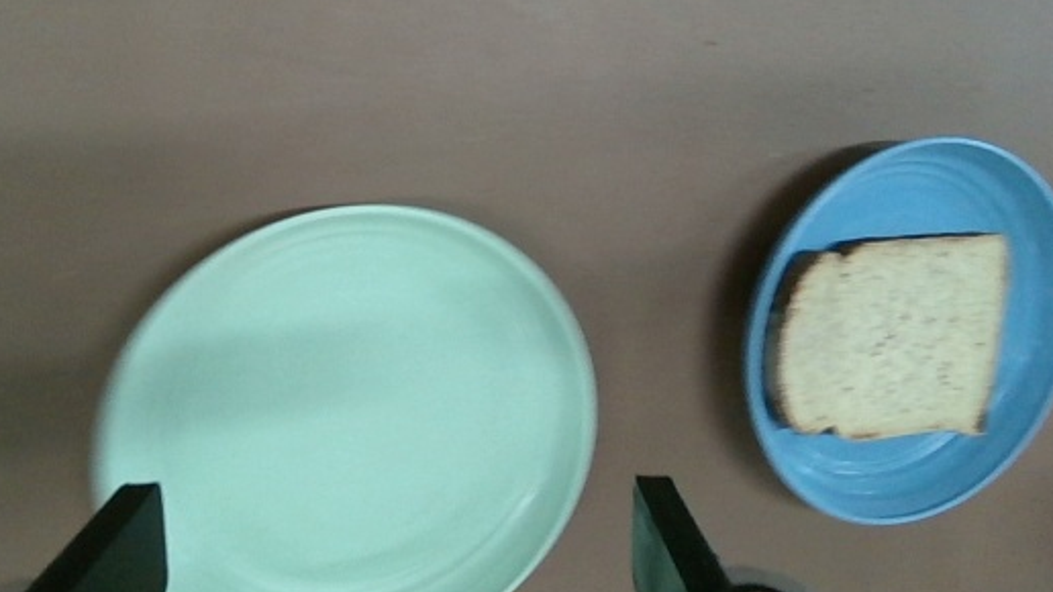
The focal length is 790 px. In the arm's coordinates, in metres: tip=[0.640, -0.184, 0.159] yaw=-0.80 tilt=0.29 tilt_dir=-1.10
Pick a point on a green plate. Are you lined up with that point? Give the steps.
Green plate: pixel (354, 403)
Where the gripper would land: (316, 286)
Offset right in the picture ≈ 0.013 m
Offset up in the picture ≈ -0.054 m
Picture right, in the arm's axes = (cos(yaw), sin(yaw)) = (cos(-0.80), sin(-0.80)) = (0.697, -0.717)
Picture up, in the arm's axes = (-sin(yaw), cos(yaw)) = (0.717, 0.697)
Move = offset right × picture right + offset up × picture up = 0.013 × (0.697, -0.717) + (-0.054) × (0.717, 0.697) = (-0.030, -0.047) m
New position = tip + move = (0.640, -0.184) + (-0.030, -0.047) = (0.610, -0.231) m
Distance to move = √((-0.030)² + (-0.047)²) = 0.056 m
Lined up (within 0.02 m)? 0.056 ≥ 0.02, so no
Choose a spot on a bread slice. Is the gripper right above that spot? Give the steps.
Bread slice: pixel (888, 323)
Where the gripper would land: (316, 286)
Offset right in the picture ≈ 0.274 m
Offset up in the picture ≈ -0.043 m
Picture right, in the arm's axes = (cos(yaw), sin(yaw)) = (cos(-0.80), sin(-0.80)) = (0.697, -0.717)
Picture up, in the arm's axes = (-sin(yaw), cos(yaw)) = (0.717, 0.697)
Move = offset right × picture right + offset up × picture up = 0.274 × (0.697, -0.717) + (-0.043) × (0.717, 0.697) = (0.160, -0.226) m
New position = tip + move = (0.640, -0.184) + (0.160, -0.226) = (0.800, -0.410) m
Distance to move = √(0.160² + (-0.226)²) = 0.277 m
Lined up (within 0.02 m)? 0.277 ≥ 0.02, so no
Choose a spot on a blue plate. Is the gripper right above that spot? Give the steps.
Blue plate: pixel (929, 184)
Where the gripper would land: (316, 286)
Offset right in the picture ≈ 0.306 m
Offset up in the picture ≈ 0.022 m
Picture right, in the arm's axes = (cos(yaw), sin(yaw)) = (cos(-0.80), sin(-0.80)) = (0.697, -0.717)
Picture up, in the arm's axes = (-sin(yaw), cos(yaw)) = (0.717, 0.697)
Move = offset right × picture right + offset up × picture up = 0.306 × (0.697, -0.717) + 0.022 × (0.717, 0.697) = (0.229, -0.204) m
New position = tip + move = (0.640, -0.184) + (0.229, -0.204) = (0.869, -0.388) m
Distance to move = √(0.229² + (-0.204)²) = 0.307 m
Lined up (within 0.02 m)? 0.307 ≥ 0.02, so no
